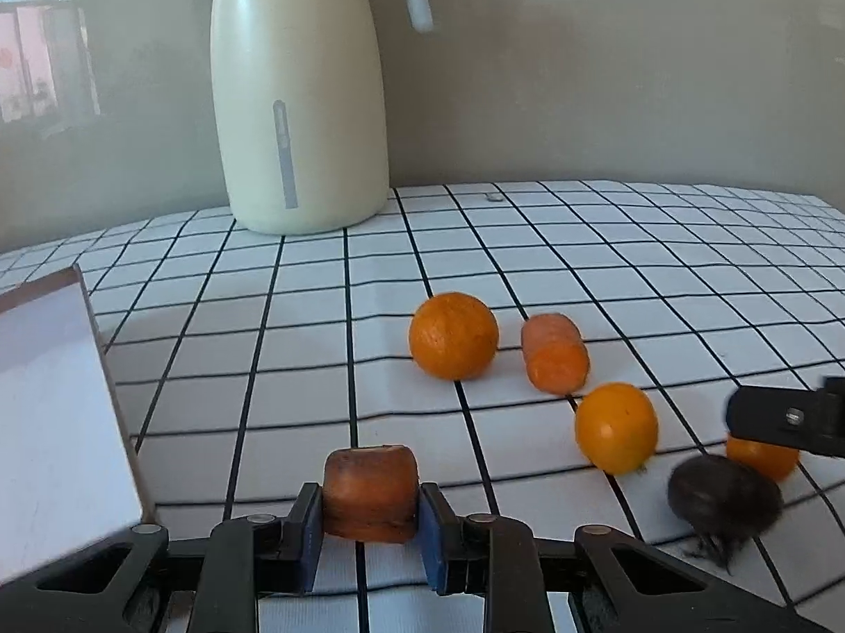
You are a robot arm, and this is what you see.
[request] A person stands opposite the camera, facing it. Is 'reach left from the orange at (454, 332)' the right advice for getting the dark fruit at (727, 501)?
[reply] yes
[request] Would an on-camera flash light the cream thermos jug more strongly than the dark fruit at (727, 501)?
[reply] no
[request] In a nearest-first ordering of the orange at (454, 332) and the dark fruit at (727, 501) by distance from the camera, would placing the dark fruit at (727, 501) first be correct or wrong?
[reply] correct
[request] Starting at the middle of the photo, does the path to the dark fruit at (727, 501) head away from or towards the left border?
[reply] away from
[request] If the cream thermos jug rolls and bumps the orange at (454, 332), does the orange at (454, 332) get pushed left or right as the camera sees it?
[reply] right
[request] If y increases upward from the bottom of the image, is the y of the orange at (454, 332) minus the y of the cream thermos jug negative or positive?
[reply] negative
